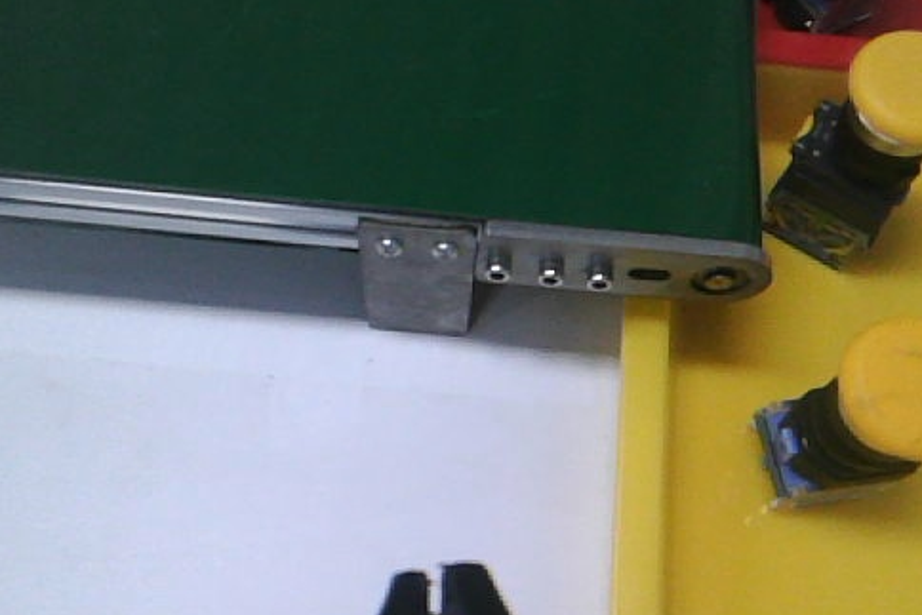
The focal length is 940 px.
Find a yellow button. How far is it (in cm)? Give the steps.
Location: (913, 379)
Endpoints: (915, 318), (915, 459)
Size in the image = 459 − 318 = 141 px
Actual size ≈ 3.6 cm
Distance = focal length × actual size ÷ size in the image = 940 × 3.6 ÷ 141 = 24.0 cm
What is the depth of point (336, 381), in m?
0.31
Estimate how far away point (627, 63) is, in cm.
27.4
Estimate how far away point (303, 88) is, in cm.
26.8
